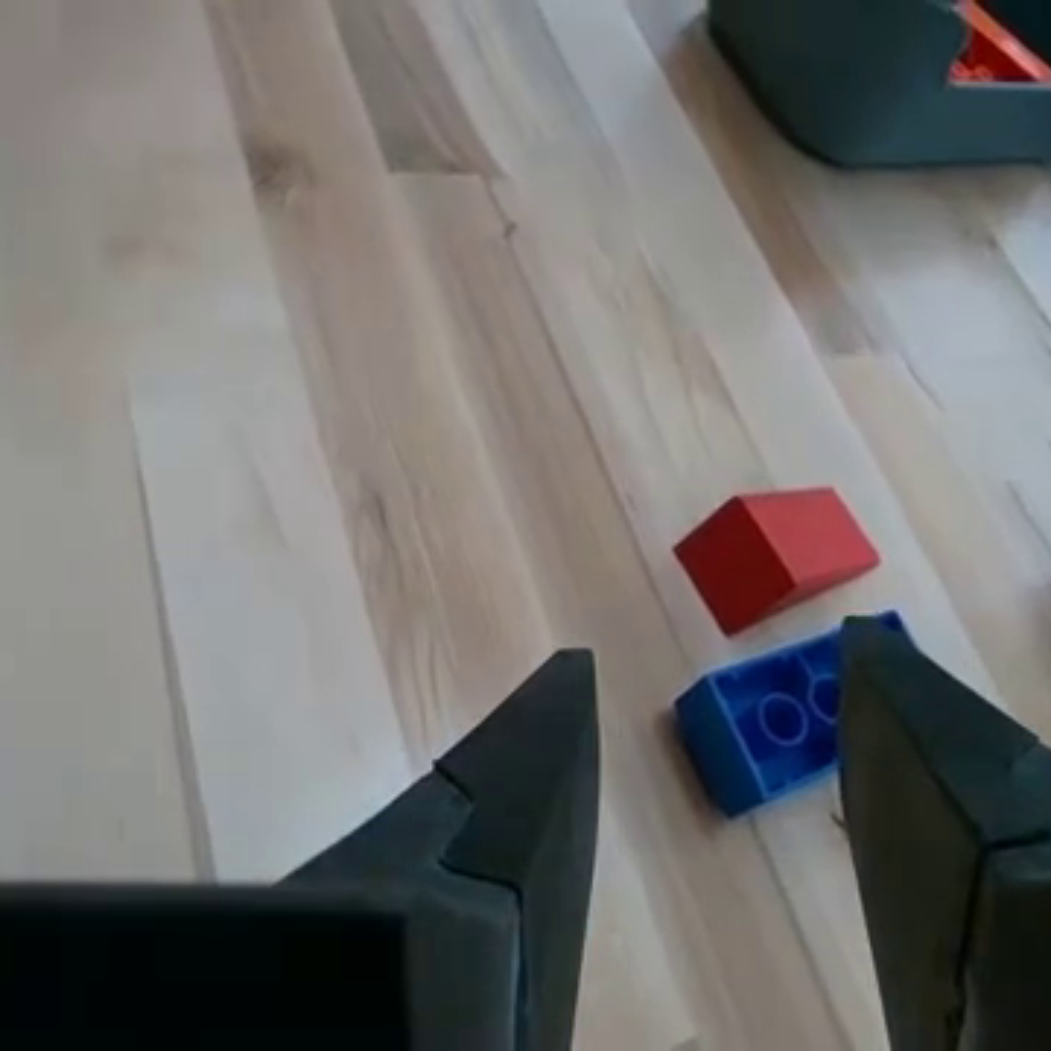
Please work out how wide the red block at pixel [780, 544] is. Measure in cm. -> 3.0 cm
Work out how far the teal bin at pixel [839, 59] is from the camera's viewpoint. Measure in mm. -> 355 mm
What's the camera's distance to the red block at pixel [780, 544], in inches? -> 9.9 in
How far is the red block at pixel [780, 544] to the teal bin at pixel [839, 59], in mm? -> 214 mm
